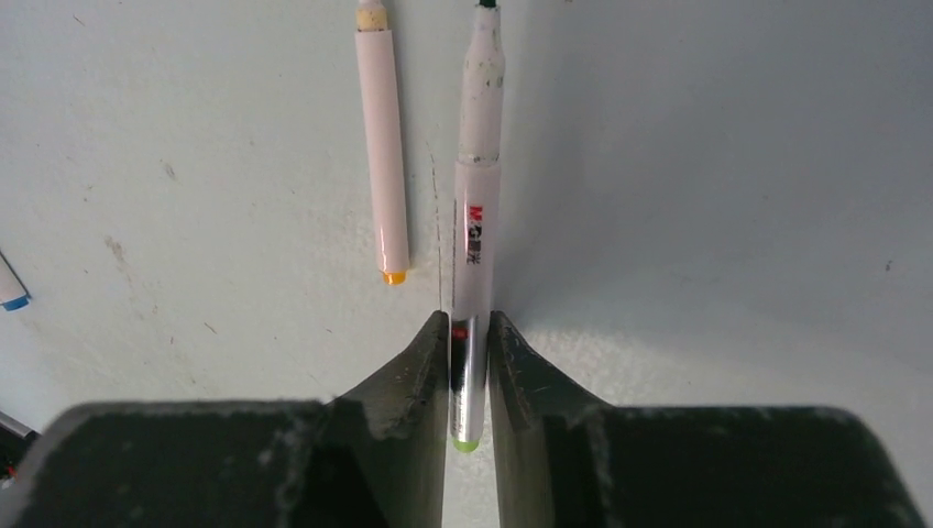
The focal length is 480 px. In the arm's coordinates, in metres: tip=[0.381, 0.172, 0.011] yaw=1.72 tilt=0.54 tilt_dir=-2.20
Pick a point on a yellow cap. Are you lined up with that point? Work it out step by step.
Yellow cap: pixel (393, 279)
Spot straight below the gripper: (473, 313)
Gap right in the image: about -0.023 m
Gap up in the image: about 0.013 m
Image right, in the arm's axes = (cos(yaw), sin(yaw)) = (cos(1.72), sin(1.72)) = (-0.149, 0.989)
Image up, in the arm's axes = (-sin(yaw), cos(yaw)) = (-0.989, -0.149)
Move = gap right * image right + gap up * image up = -0.023 * (-0.149, 0.989) + 0.013 * (-0.989, -0.149) = (-0.009, -0.025) m
Target = tip + move = (0.381, 0.172) + (-0.009, -0.025) = (0.372, 0.147) m
Length of the move = sqrt((-0.009)^2 + (-0.025)^2) = 0.027 m
Lined up (within 0.02 m)? 0.027 >= 0.02, so no
